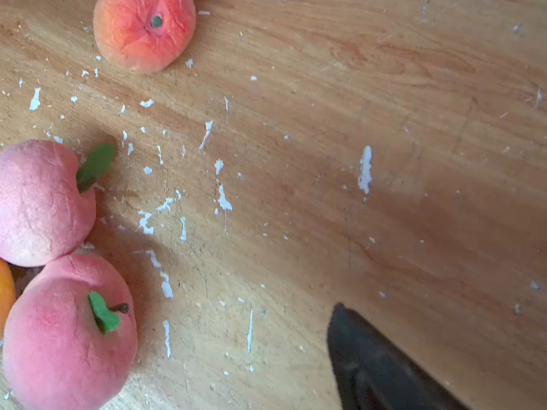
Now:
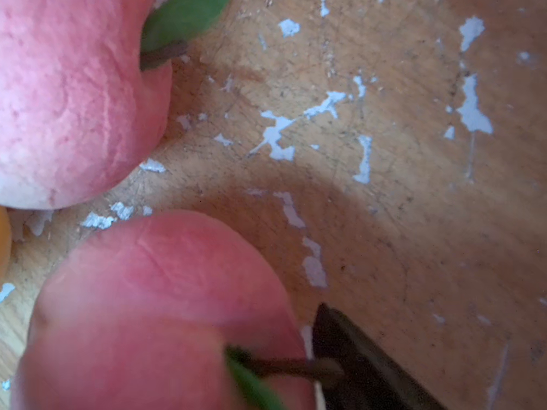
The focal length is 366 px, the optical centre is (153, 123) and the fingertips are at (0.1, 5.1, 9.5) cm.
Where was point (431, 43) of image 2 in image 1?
[204, 172]
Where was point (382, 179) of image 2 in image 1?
[191, 237]
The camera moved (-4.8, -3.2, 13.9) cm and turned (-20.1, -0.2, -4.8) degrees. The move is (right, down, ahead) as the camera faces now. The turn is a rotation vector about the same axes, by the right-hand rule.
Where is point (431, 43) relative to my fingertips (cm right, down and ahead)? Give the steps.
In image 1: (204, 172)
Lens distortion: small
With the camera's turn undone = (204, 172) rotated by (20.1, 0.2, 4.8) degrees = (207, 46)
Shift in x = 207 - 431 = -224 px
Pixels from centre = 207 - 153 = 54 px
Depth = (focal length × move right - pixels from centre × move ahead) / shift = (366 × (-4.8) - 54 × 13.9) / (-224) = (-1756.8 - 750.6) / (-224) = -2507.4 / (-224) = 11.2 cm
Right of the camera = (x - centre x) × depth / focal length = (431 - 153) × 11.2 / 366 = 8.5 cm
Down from the camera = (y - centre y) × depth / focal length = (43 - 123) × 11.2 / 366 = -2.4 cm
Offset = (right, down, depth) - fingertips = (8.5, -2.4, 11.2) - (0.1, 5.1, 9.5) = (8.4, -7.5, 1.7) cm
Between the fingers? no
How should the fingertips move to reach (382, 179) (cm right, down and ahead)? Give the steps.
In image 1: (191, 237)
Lens distortion: small
With the camera's turn undone = (191, 237) rotated by (20.1, 0.2, 4.8) degrees = (187, 108)
Shift in x = 187 - 382 = -195 px
Pixels from centre = 187 - 153 = 34 px
Depth = (focal length × move right - pixels from centre × move ahead) / shift = (366 × (-4.8) - 34 × 13.9) / (-195) = (-1756.8 - 472.6) / (-195) = -2229.4 / (-195) = 11.4 cm
Right of the camera ≈ 7.2 cm
Down from the camera ≈ 1.6 cm
Offset = (right, down, depth) - fingertips = (7.2, 1.6, 11.4) - (0.1, 5.1, 9.5) = (7.1, -3.5, 1.9) cm
Between the fingers? no
